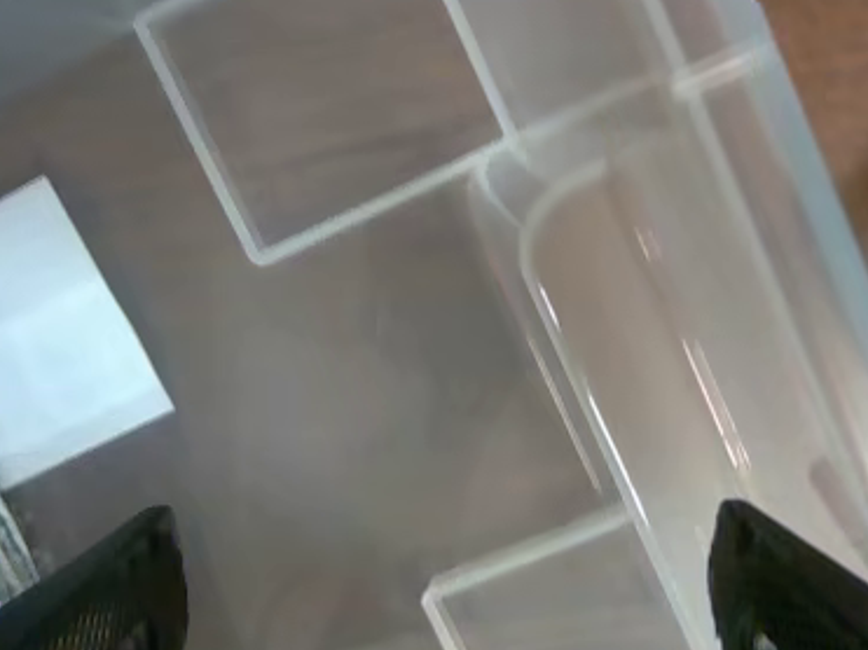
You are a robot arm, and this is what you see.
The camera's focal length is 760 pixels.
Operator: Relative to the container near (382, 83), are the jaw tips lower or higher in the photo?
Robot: Lower
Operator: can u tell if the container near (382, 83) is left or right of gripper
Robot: Left
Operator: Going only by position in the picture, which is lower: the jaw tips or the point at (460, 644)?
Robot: The point at (460, 644)
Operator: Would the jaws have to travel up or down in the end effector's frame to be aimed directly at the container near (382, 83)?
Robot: Up
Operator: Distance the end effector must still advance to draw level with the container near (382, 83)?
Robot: 13.1cm
